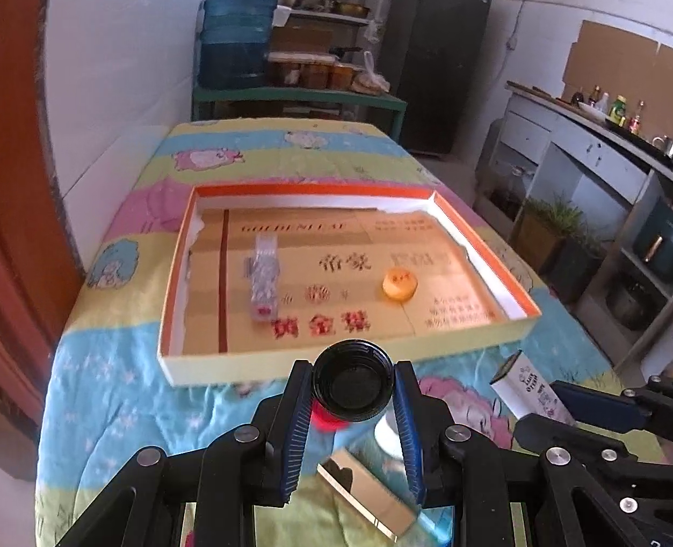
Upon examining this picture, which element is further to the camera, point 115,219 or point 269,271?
point 115,219

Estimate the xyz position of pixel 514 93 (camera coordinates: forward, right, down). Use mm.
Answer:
(1283, 855, -898)

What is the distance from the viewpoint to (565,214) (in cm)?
124.1

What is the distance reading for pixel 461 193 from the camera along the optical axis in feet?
6.328

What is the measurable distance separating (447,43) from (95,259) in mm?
2406

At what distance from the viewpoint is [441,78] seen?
1.984 m

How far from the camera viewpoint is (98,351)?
0.648 feet

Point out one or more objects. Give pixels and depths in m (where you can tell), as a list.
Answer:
- shallow cardboard tray (272, 353): 0.188 m
- clear plastic box (265, 276)
- orange cap (399, 285): 0.283 m
- kitchen counter (630, 146)
- black bottle cap (354, 381): 0.121 m

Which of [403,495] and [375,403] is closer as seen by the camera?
[375,403]

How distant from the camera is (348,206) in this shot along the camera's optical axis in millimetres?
400

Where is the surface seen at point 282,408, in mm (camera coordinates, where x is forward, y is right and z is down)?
(93, -16, 40)

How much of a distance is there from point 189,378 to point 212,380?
0.61 inches

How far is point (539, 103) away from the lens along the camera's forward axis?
1.149 meters

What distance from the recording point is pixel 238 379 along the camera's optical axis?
0.656 ft

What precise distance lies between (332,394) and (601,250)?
1420mm

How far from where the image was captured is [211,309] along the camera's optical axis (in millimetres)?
247

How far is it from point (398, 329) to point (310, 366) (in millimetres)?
157

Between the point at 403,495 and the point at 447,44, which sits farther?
the point at 447,44
